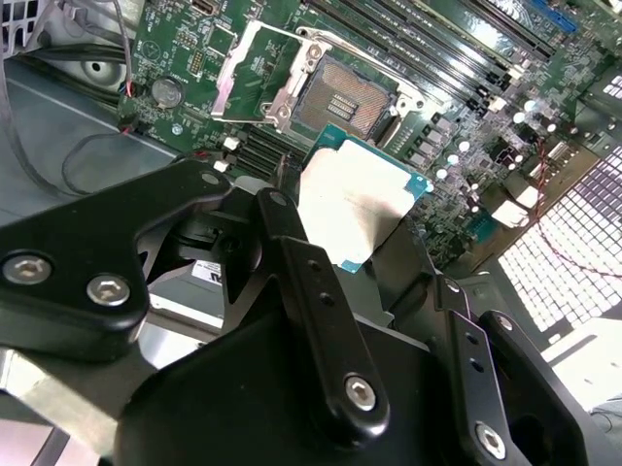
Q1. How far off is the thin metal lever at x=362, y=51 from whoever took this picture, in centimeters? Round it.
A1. Looks like 25cm.

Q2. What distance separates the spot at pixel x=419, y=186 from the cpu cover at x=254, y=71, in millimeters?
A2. My estimate is 168mm.

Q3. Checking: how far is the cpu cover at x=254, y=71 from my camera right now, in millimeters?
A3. Maybe 262mm.

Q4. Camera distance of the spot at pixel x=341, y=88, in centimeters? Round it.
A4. Its depth is about 27cm.

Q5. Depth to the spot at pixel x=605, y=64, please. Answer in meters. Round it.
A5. It's about 0.25m away.

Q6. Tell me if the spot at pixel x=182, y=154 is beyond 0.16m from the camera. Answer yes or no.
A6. yes

